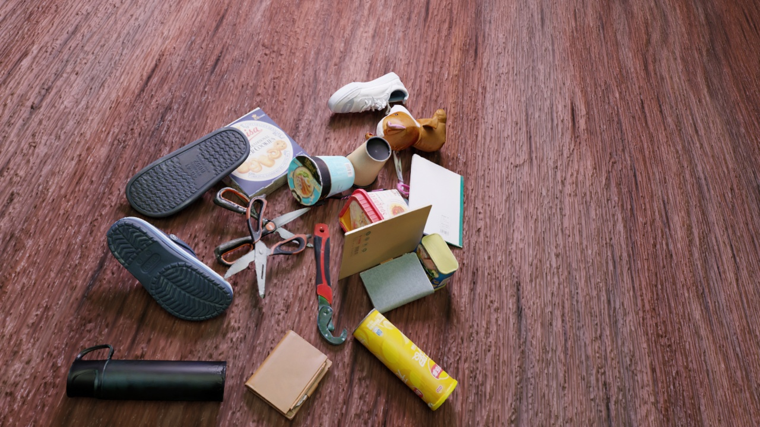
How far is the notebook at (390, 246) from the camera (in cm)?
113.5
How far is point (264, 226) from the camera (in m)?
1.114
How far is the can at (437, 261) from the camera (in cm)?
117.7
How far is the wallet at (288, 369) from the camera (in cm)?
99.8
